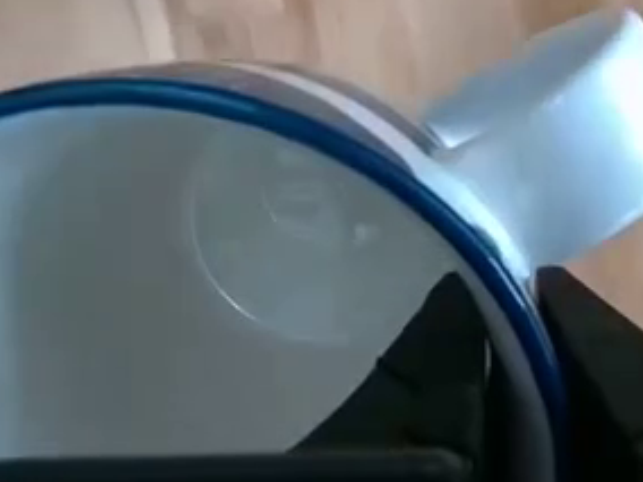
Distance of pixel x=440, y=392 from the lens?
0.070 m
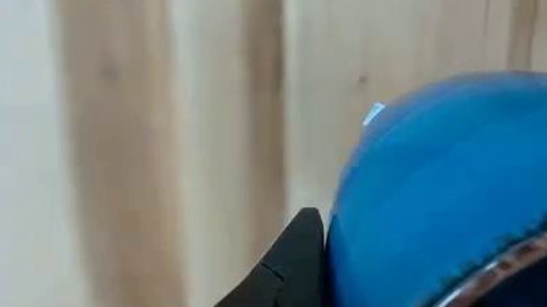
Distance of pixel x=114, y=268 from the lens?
0.188 m
